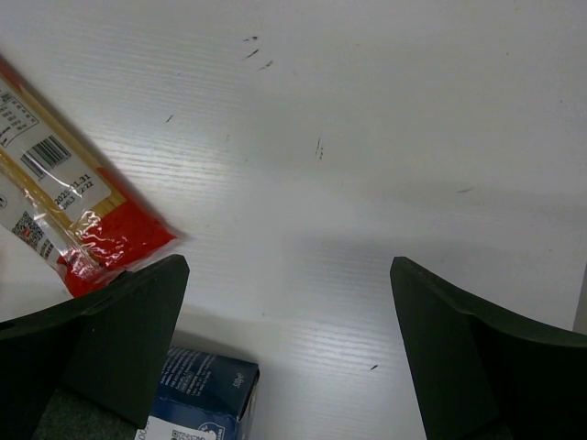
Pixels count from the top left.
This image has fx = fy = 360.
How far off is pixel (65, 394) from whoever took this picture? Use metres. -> I'd estimate 0.075 m.
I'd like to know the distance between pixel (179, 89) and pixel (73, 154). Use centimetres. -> Looks like 8.9 cm.
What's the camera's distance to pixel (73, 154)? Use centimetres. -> That's 25.2 cm.
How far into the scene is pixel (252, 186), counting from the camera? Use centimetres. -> I'd estimate 28.0 cm.
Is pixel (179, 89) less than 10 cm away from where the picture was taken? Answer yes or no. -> no
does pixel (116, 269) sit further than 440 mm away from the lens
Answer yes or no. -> no
